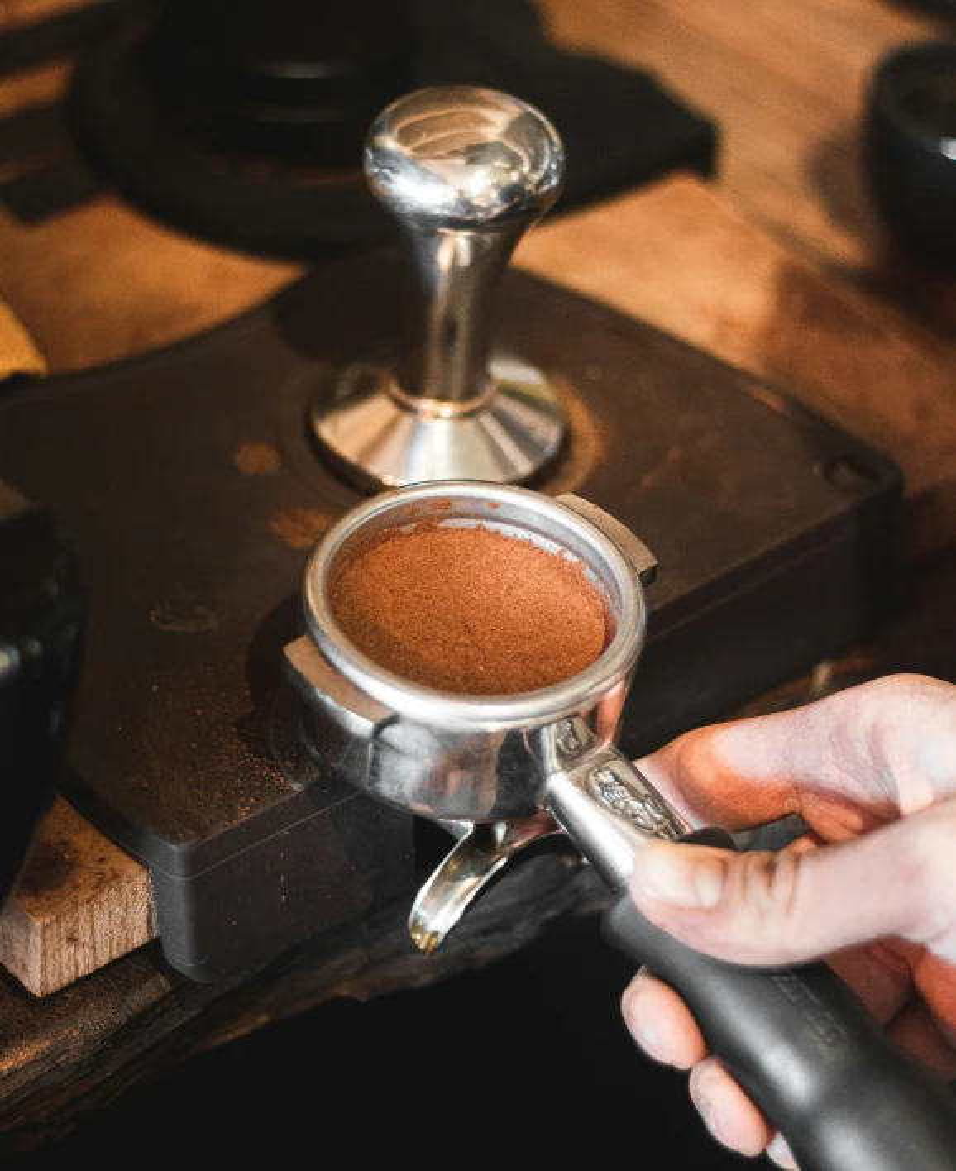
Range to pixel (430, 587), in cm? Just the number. 43.8
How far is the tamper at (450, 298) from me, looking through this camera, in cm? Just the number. 49.9
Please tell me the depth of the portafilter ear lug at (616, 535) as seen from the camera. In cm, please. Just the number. 45.0
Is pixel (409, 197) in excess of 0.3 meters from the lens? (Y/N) Y
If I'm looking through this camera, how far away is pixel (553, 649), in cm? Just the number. 42.8
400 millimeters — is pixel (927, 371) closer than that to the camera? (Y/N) N
